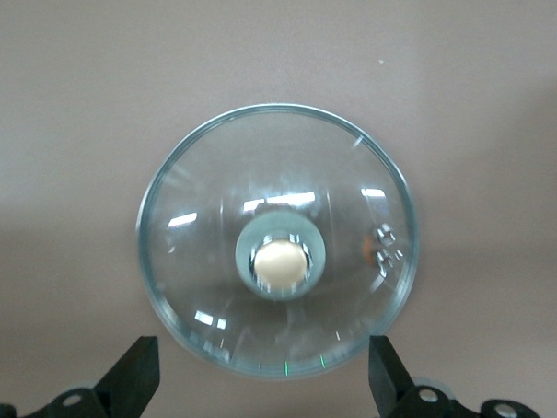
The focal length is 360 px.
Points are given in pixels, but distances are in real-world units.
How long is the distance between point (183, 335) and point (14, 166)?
20.5 centimetres

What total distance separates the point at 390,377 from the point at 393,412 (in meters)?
0.018

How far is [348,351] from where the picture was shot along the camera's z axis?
12.76 inches

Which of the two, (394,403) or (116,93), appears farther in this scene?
(116,93)

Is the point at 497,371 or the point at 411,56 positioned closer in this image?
the point at 411,56

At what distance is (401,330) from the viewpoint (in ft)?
1.057

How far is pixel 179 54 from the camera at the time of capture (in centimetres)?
29.4

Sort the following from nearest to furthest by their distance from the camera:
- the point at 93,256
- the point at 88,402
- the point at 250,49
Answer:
the point at 88,402, the point at 250,49, the point at 93,256

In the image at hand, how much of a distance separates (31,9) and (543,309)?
1.673ft

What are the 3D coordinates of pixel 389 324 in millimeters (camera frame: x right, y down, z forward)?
(102, 105, 321)

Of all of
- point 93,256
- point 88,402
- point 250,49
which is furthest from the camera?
point 93,256

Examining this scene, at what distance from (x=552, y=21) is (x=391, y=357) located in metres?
0.325

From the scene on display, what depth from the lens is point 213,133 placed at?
0.301 metres

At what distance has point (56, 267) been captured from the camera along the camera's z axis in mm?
316

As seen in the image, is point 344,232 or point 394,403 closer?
point 394,403

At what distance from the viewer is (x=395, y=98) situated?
0.978 feet

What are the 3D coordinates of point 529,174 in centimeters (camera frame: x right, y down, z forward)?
(22.1, -3.0, 30.5)

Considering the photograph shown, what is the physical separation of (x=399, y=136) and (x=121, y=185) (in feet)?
0.791

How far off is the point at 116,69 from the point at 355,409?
0.369 metres

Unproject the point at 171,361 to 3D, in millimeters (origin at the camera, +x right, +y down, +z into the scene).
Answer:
(-97, 139, 326)

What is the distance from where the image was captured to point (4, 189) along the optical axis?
307mm

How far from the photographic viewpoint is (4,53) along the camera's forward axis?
29.4cm

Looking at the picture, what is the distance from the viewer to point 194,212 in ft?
1.015
